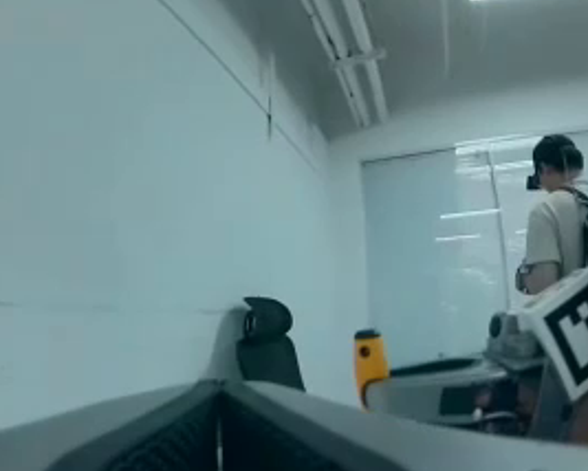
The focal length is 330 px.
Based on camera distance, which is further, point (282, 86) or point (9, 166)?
point (282, 86)

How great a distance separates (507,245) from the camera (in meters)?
2.54

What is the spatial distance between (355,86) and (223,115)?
1.51 metres

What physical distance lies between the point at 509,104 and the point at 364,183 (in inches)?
58.49

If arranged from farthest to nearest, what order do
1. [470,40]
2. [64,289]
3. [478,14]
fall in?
[470,40]
[478,14]
[64,289]

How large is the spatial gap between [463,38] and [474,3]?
0.42 meters

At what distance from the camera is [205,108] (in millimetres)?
1248

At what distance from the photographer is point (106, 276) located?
0.74 meters

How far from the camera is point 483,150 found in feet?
8.88

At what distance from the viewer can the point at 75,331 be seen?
25.16 inches

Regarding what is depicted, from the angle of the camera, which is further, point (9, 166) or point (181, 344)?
point (181, 344)

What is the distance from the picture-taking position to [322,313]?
241.9cm

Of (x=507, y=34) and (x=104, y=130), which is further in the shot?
(x=507, y=34)

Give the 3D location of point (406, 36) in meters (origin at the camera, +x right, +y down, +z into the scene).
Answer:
(1.189, -1.959, 3.033)

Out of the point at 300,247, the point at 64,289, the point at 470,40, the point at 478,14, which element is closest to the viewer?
the point at 64,289

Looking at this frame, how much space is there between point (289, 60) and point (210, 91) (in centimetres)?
140.1

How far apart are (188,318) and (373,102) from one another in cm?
252.6

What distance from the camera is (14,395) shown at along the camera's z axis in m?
0.48

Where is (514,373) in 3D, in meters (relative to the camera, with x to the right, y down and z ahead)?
(0.147, 0.089, 0.200)

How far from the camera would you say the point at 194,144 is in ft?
3.79

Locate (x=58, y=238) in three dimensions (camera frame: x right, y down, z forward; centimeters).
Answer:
(-51.8, 1.2, 61.8)

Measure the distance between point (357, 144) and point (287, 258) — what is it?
1.64m

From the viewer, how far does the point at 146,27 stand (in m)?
0.94
